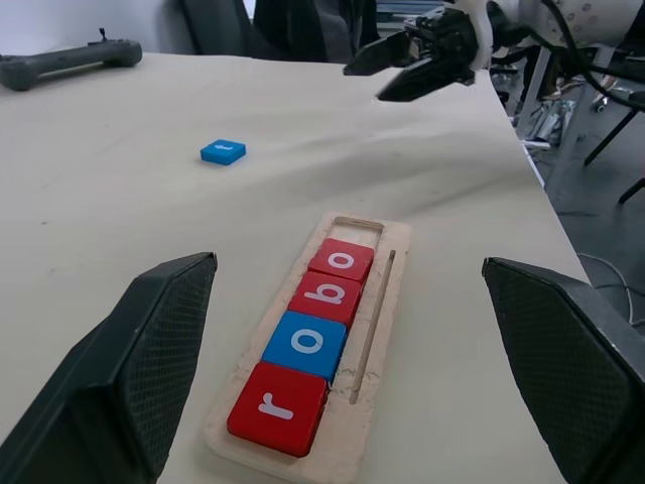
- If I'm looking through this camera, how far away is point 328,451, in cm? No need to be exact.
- Depth: 13 centimetres.
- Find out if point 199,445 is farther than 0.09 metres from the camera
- yep
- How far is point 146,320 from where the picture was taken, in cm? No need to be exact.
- It's 6 centimetres away.
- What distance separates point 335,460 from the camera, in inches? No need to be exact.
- The camera is 5 inches from point 335,460.
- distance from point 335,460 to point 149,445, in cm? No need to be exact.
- Roughly 8 centimetres.
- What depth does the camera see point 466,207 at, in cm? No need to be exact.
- Depth: 29 centimetres.
